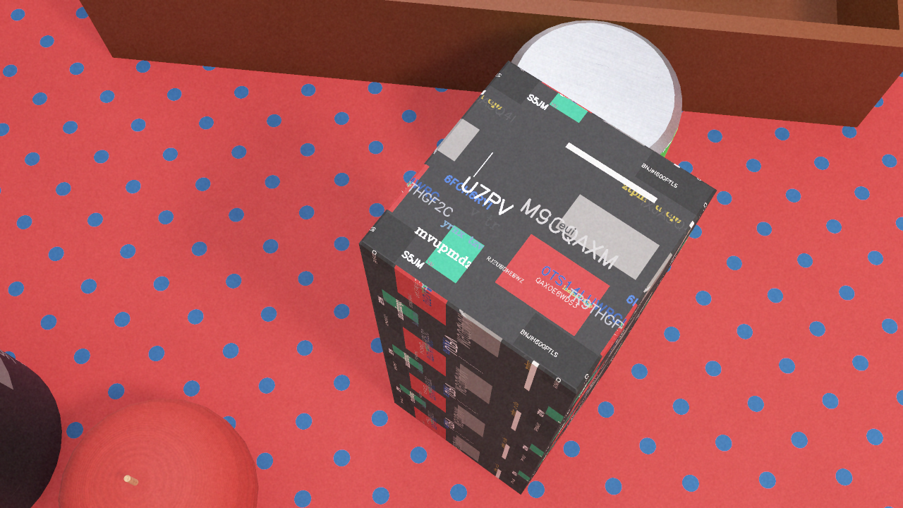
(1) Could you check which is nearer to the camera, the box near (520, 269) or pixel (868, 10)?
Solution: The box near (520, 269)
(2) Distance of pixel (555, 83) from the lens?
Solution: About 402 millimetres
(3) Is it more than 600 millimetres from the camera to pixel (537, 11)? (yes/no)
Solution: No
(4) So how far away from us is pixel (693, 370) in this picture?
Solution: About 472 millimetres
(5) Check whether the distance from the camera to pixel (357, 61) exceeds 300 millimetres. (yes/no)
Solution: Yes
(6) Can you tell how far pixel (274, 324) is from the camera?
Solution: About 479 millimetres
